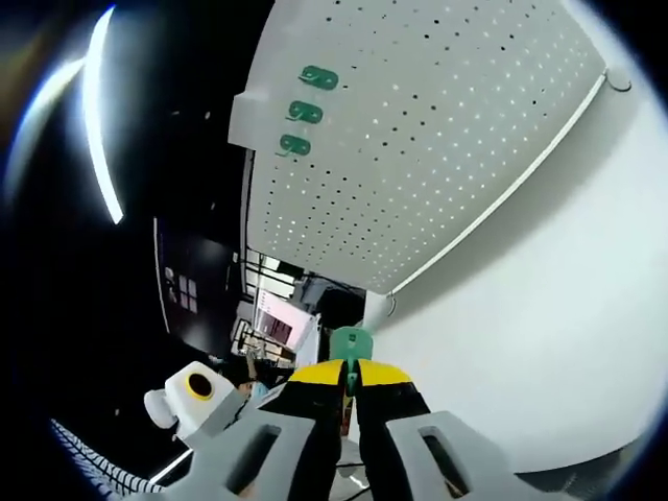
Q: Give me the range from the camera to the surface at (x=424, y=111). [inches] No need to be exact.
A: 8 inches
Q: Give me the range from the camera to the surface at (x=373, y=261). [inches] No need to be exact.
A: 18 inches
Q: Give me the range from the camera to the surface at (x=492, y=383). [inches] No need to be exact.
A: 8 inches
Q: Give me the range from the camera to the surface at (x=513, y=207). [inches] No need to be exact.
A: 10 inches
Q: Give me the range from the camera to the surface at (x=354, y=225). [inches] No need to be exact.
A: 15 inches
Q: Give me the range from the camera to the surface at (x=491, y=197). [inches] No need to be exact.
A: 11 inches
